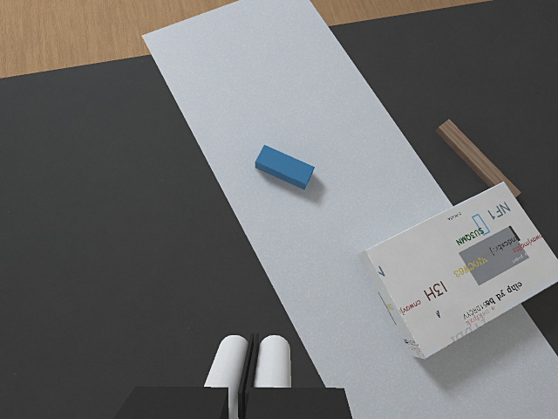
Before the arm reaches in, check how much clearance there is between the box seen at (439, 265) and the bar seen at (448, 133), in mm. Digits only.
5
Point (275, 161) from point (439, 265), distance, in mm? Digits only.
203
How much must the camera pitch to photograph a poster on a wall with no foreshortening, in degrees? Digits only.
73
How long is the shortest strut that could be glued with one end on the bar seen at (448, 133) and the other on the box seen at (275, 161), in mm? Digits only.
167
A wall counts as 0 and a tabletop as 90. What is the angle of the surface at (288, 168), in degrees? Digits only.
90
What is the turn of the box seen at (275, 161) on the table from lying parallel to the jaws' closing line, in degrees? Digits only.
24
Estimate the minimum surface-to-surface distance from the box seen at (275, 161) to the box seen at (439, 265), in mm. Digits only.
93
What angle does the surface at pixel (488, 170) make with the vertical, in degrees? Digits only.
89
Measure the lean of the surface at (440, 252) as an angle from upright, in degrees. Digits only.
90
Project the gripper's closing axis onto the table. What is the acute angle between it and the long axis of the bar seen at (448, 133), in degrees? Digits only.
52
